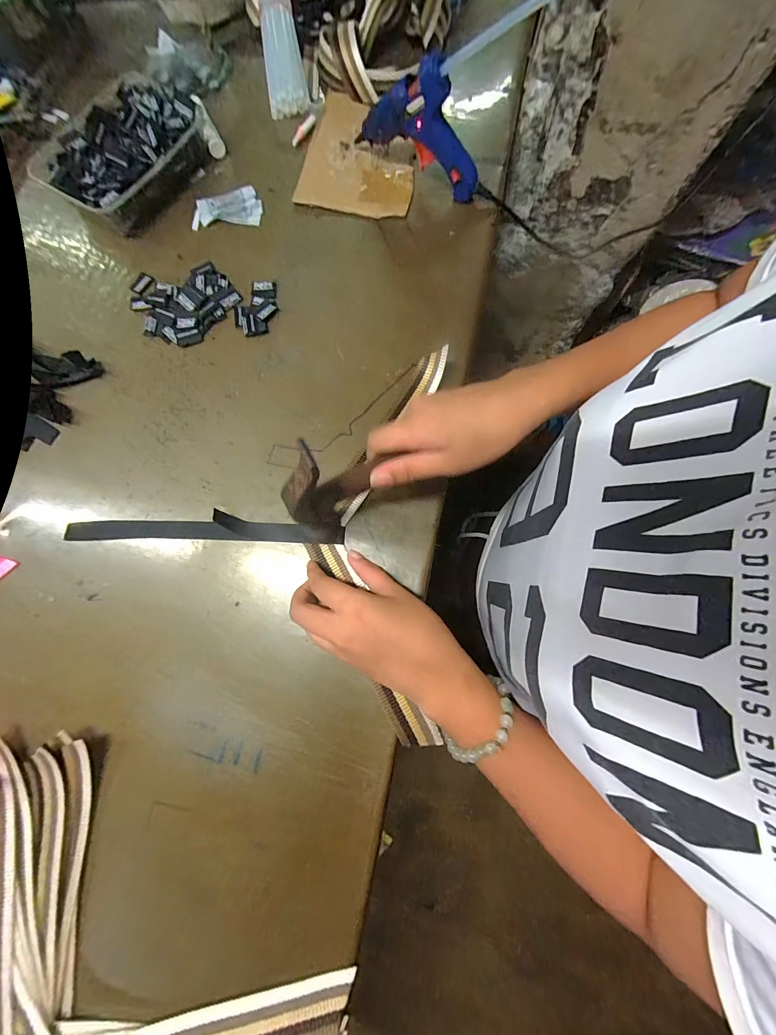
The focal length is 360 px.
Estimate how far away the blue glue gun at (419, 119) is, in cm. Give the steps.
Endpoints: (366, 115), (479, 185)
Physical span ≈ 13.2 cm
Span in the image = √((479 − 366)² + (185 − 115)²) = 133 px
Depth = focal length × physical span ÷ span in the image = 360 × 13.2 ÷ 133 = 35.7 cm
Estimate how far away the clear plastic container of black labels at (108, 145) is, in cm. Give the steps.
Endpoints: (184, 93), (75, 206)
Physical span ≈ 17.6 cm
Span in the image = √((184 − 75)² + (206 − 93)²) = 157 px
Depth = focal length × physical span ÷ span in the image = 360 × 17.6 ÷ 157 = 40.4 cm
